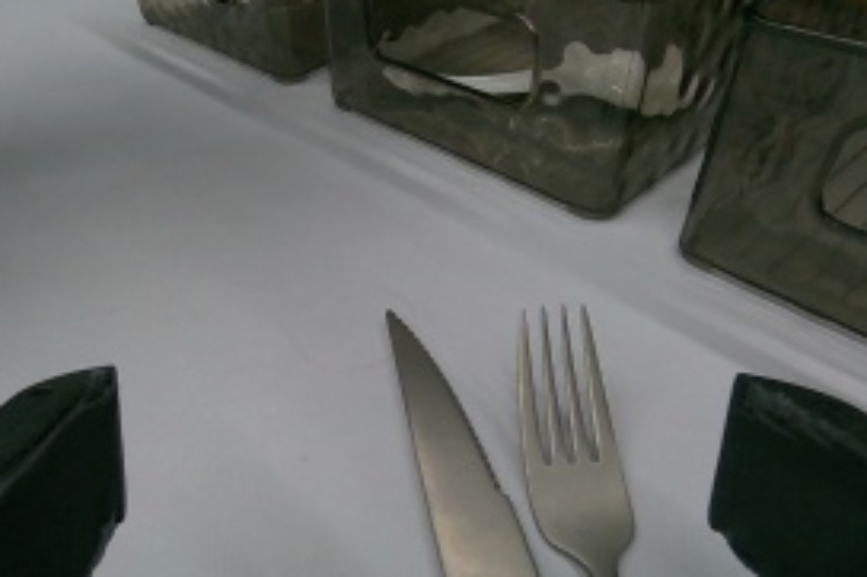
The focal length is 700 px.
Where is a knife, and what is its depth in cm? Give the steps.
Location: (479, 540)
Edge pixels: (435, 527), (510, 509)
Apparent size = √((510 − 435)² + (527 − 509)²) = 77 px
Real size ≈ 1.8 cm
Distance from the camera = focal length × real size ÷ apparent size = 700 × 1.8 ÷ 77 = 16.4 cm
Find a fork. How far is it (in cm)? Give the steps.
Location: (575, 473)
Edge pixels: (544, 533), (631, 513)
Apparent size = √((631 − 544)² + (533 − 513)²) = 89 px
Real size ≈ 2.1 cm
Distance from the camera = focal length × real size ÷ apparent size = 700 × 2.1 ÷ 89 = 16.5 cm
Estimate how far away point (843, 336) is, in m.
0.20
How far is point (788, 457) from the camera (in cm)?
7.8
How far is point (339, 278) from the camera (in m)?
0.23
